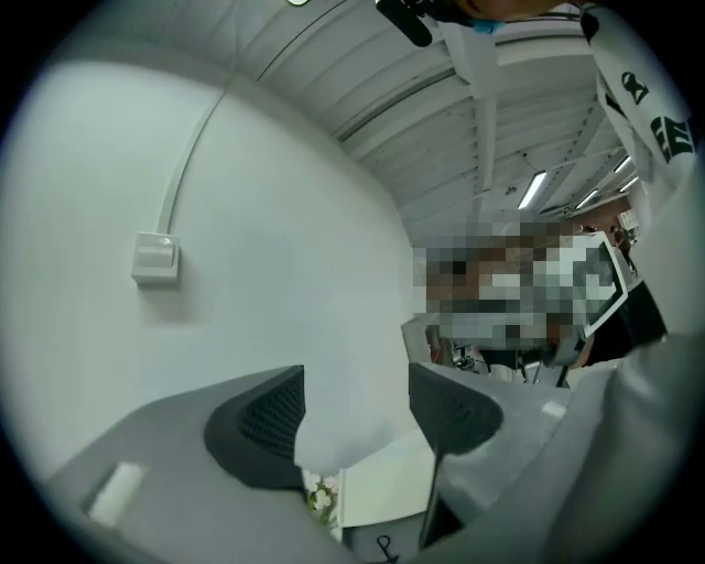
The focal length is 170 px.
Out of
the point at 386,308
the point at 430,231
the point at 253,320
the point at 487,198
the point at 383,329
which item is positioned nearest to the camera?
the point at 253,320

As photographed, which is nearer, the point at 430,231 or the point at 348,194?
the point at 348,194

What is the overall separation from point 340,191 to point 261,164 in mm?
502

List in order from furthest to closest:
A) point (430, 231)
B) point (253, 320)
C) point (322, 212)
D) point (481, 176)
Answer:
point (430, 231)
point (481, 176)
point (322, 212)
point (253, 320)

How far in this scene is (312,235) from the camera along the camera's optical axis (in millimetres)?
582

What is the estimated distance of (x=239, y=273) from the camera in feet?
1.122

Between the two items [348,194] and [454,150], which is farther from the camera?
[454,150]

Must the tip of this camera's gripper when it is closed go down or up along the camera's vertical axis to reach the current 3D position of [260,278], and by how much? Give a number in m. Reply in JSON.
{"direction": "up", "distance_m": 0.066}

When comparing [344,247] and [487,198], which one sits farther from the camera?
[487,198]

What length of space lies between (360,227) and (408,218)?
2042mm

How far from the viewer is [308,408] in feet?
1.206

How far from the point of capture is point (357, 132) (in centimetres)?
108.4

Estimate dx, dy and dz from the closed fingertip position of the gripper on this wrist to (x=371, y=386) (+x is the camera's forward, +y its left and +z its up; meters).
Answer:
(0.479, -0.065, -0.351)

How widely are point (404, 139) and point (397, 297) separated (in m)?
1.483

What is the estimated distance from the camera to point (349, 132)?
1.091 metres

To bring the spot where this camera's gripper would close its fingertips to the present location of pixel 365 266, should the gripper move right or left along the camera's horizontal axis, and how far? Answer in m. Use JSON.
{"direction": "right", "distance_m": 0.053}

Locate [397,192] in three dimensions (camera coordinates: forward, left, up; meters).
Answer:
(2.009, -0.584, 1.215)

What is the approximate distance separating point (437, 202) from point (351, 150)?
5.948 ft

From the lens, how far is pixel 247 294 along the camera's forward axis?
0.345 metres

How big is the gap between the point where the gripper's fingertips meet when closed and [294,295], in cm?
38.3

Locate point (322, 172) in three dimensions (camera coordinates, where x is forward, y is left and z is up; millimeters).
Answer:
(782, 165, 593)

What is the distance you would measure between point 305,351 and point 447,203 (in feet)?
9.781

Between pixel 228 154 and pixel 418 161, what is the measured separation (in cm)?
187.2

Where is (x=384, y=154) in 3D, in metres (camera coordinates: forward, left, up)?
(1.402, -0.317, 1.288)

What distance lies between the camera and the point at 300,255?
511 mm

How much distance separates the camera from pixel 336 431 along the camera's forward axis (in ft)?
1.305

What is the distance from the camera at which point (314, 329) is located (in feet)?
1.544
